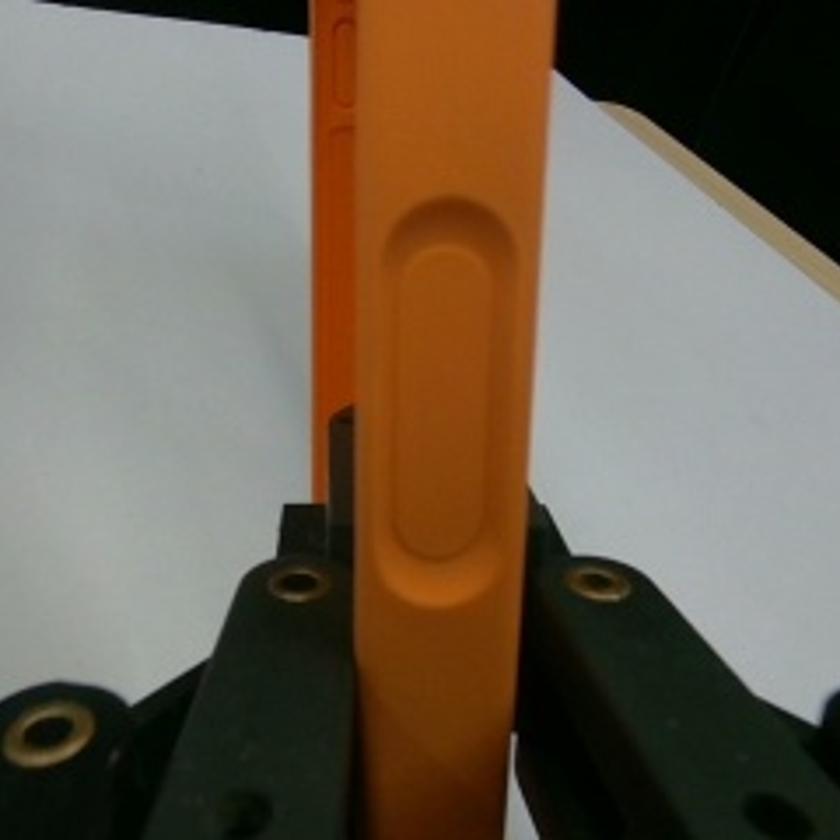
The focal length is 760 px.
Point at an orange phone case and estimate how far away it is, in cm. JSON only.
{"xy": [453, 57], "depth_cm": 5.1}
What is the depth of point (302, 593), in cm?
7.6
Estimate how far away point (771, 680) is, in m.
0.217
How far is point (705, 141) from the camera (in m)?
1.505
